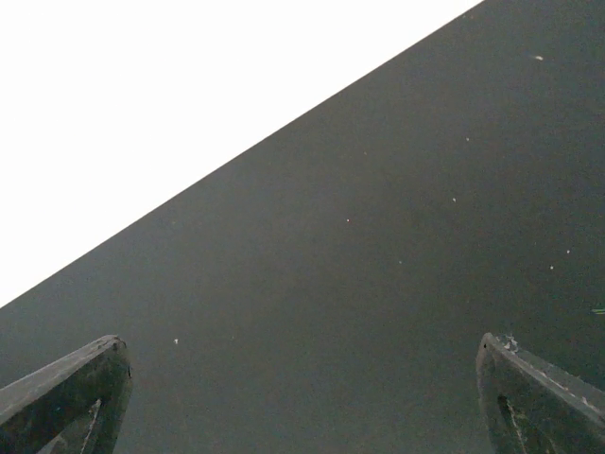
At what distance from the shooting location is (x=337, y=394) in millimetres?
301

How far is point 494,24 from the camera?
0.489 meters

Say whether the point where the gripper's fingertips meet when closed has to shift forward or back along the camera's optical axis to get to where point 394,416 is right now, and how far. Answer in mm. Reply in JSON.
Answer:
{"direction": "forward", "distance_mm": 186}

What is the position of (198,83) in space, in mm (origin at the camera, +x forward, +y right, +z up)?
(406, -115, 160)

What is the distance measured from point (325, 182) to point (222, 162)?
150 millimetres

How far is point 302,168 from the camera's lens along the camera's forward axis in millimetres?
447

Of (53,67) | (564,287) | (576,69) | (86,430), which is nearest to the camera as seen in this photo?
(86,430)

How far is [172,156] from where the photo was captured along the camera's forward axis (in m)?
0.447

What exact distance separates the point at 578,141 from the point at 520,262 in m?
0.151

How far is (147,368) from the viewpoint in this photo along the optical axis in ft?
1.188

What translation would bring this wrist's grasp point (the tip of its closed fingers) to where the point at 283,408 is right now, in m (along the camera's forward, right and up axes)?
(0.212, -0.018, -0.115)

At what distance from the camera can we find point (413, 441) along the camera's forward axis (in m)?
0.269

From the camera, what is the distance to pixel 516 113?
1.320ft

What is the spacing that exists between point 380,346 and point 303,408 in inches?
3.18

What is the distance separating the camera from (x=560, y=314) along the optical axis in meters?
0.286

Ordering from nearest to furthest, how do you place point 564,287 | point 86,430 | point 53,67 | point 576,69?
point 86,430 < point 564,287 < point 53,67 < point 576,69

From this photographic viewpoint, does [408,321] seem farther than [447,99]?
No

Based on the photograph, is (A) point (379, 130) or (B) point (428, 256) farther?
(A) point (379, 130)

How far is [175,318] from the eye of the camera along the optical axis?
0.384 meters

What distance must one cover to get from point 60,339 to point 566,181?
55.0cm

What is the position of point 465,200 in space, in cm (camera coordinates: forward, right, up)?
(36.2, 15.8, 2.8)

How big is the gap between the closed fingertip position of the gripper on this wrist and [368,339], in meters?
0.237

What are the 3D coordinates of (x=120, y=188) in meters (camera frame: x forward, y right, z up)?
(0.441, -0.219, 0.048)

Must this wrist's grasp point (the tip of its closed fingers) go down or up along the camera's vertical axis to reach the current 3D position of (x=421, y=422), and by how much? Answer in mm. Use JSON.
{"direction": "down", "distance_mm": 111}

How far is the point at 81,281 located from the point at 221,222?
19.0cm

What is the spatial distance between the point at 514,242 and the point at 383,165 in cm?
15.5
